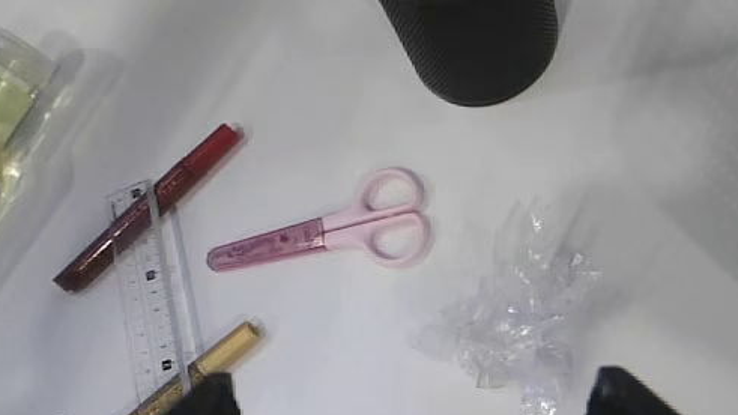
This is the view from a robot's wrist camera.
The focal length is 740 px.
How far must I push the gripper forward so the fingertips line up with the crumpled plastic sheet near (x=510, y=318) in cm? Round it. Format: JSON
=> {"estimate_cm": 20}
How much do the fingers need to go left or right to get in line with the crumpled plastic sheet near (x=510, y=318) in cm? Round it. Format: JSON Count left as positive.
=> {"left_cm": -5}
